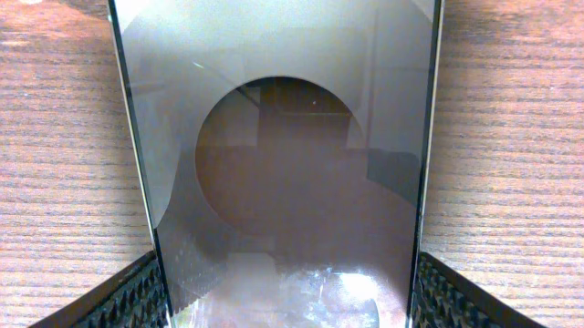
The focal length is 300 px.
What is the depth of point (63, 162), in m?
0.088
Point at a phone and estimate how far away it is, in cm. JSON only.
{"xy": [280, 87], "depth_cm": 7.4}
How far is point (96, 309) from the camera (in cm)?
6.4
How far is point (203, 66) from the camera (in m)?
0.072
